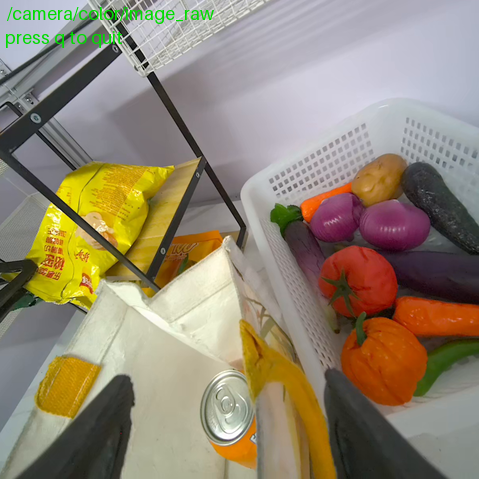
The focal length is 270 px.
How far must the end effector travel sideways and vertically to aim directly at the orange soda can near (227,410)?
right 0.5 cm, then down 14.4 cm
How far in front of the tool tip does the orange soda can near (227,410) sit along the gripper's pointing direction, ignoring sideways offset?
8.0 cm
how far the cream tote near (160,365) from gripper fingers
18.0 cm
